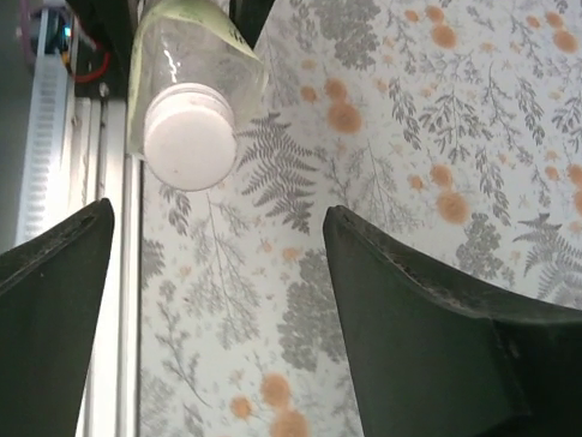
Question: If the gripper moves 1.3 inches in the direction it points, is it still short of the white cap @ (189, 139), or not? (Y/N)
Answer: N

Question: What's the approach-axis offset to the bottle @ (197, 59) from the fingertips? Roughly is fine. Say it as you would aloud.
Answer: Two inches

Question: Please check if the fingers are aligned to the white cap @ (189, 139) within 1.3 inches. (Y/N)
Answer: Y

